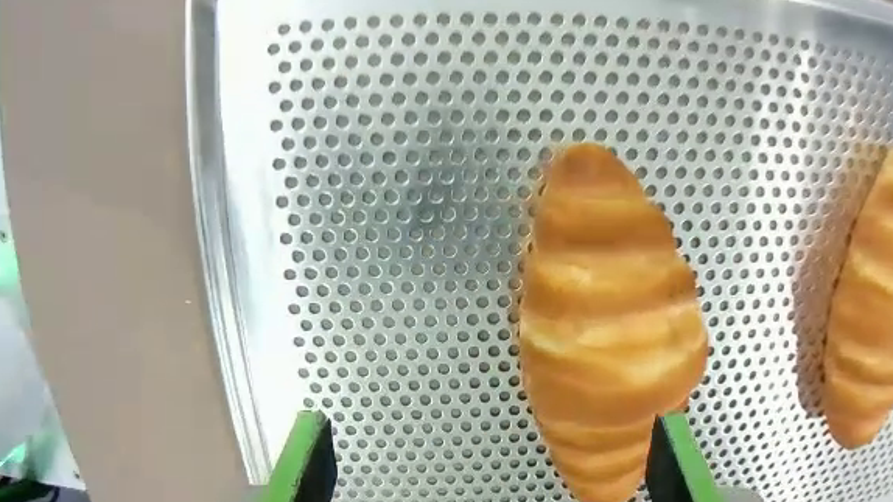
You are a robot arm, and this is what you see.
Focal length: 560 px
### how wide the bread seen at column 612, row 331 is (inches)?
2.5 inches.

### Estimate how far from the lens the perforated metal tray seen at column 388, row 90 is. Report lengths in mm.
189 millimetres.

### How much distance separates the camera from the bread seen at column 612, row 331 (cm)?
17.5 centimetres.

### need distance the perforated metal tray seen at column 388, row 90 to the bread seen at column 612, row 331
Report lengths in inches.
4.4 inches.

